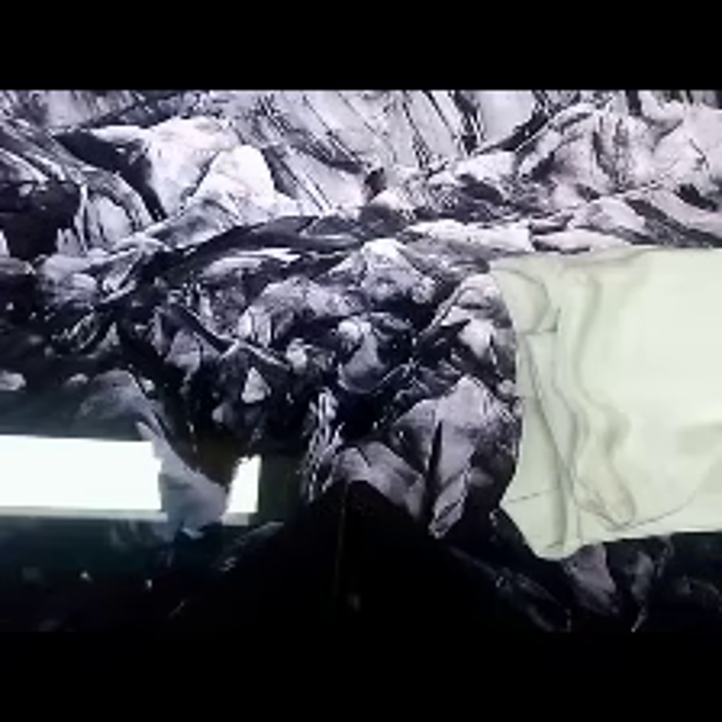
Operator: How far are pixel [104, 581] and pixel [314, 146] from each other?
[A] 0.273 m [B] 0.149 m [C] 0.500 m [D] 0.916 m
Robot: A
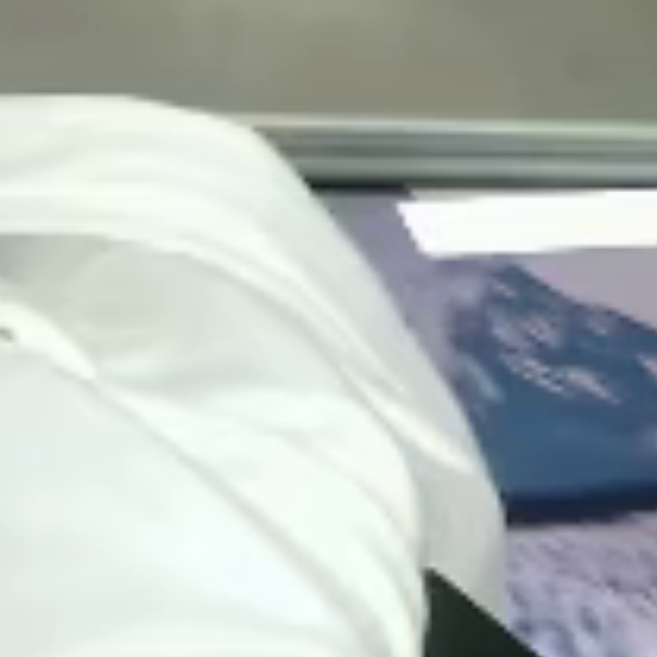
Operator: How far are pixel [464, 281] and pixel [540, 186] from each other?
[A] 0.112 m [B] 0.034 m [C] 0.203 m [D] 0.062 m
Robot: A
